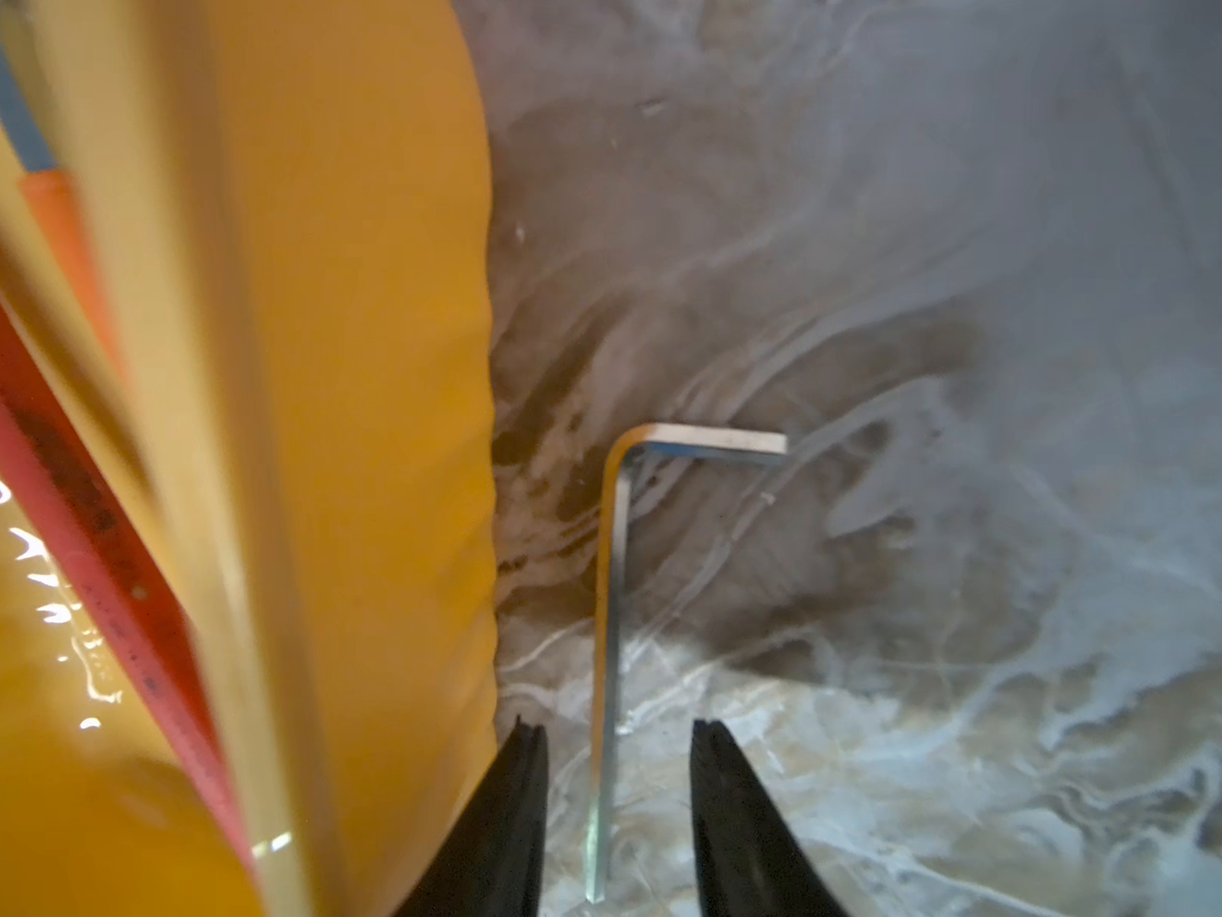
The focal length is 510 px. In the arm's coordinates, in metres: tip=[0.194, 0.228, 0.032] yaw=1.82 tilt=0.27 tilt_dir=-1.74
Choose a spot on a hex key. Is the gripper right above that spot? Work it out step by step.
Hex key: at (607, 634)
Where the gripper would land: (648, 669)
Offset right in the picture ≈ -0.009 m
Offset up in the picture ≈ 0.008 m
Picture right, in the arm's axes = (cos(yaw), sin(yaw)) = (cos(1.82), sin(1.82)) = (-0.247, 0.969)
Picture up, in the arm's axes = (-sin(yaw), cos(yaw)) = (-0.969, -0.247)
Move = offset right × picture right + offset up × picture up = -0.009 × (-0.247, 0.969) + 0.008 × (-0.969, -0.247) = (-0.006, -0.011) m
New position = tip + move = (0.194, 0.228) + (-0.006, -0.011) = (0.188, 0.217) m
Length of the move = √((-0.006)² + (-0.011)²) = 0.013 m
Lined up (within 0.02 m)? 0.013 < 0.02, so yes
